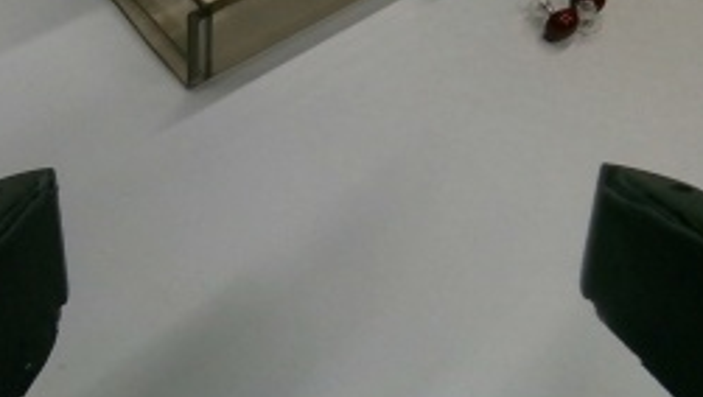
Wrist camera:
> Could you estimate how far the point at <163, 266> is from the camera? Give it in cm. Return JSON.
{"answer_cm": 14.7}
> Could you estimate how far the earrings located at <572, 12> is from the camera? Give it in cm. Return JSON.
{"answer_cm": 21.1}
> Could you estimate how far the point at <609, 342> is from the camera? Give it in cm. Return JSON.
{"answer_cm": 16.0}
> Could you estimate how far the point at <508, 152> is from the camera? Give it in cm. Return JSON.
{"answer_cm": 18.6}
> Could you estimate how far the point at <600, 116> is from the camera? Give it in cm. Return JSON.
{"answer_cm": 20.1}
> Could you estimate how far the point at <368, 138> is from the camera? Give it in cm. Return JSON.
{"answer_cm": 18.0}
